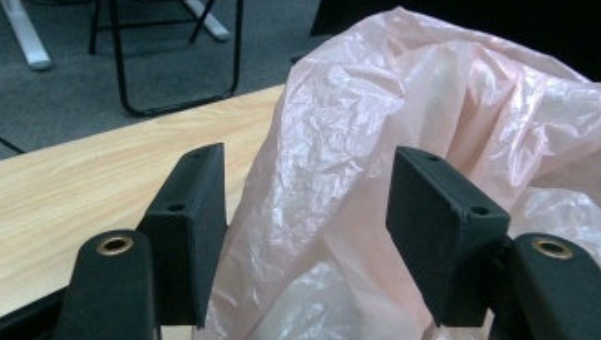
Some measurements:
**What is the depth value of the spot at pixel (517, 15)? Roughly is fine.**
approx. 1.19 metres

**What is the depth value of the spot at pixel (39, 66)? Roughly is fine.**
approx. 1.34 metres

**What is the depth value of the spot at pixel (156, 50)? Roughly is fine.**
approx. 1.59 metres

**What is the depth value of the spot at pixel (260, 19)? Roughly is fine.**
approx. 1.98 metres

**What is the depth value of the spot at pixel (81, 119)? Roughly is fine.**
approx. 1.25 metres

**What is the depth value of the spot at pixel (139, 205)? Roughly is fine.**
approx. 0.40 metres

